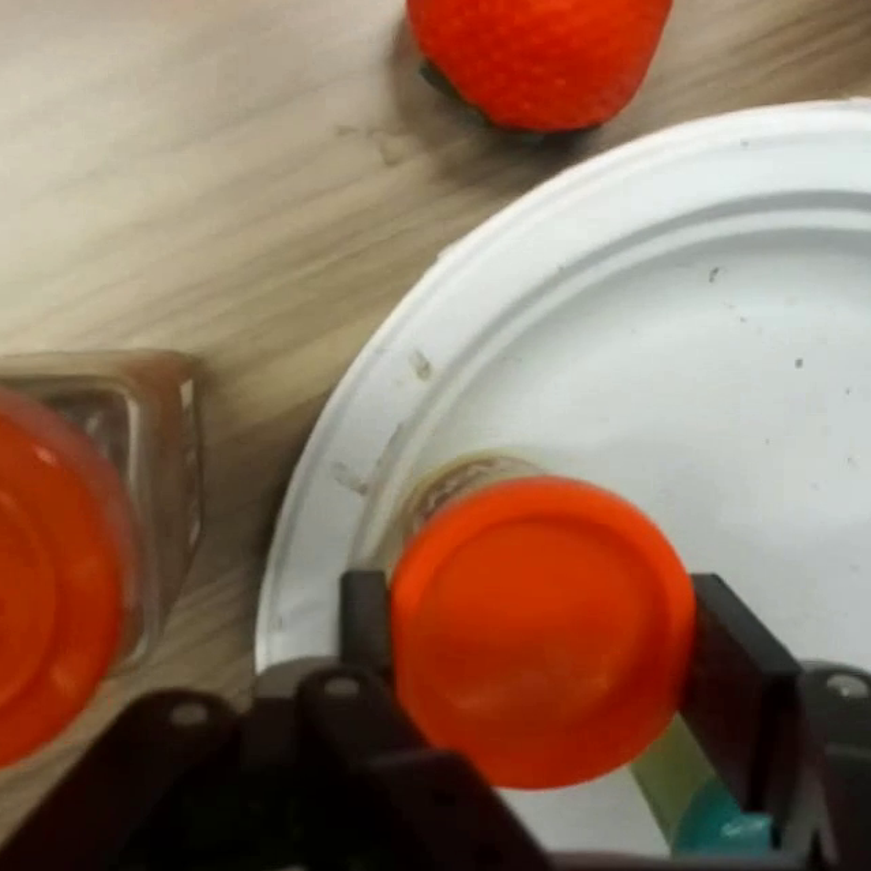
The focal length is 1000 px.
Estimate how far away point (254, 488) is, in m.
0.213
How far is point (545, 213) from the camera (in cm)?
18.6
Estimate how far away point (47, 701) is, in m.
0.106
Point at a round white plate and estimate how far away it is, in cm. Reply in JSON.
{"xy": [822, 322], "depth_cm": 20.8}
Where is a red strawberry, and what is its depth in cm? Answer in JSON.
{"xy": [544, 59], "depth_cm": 16.5}
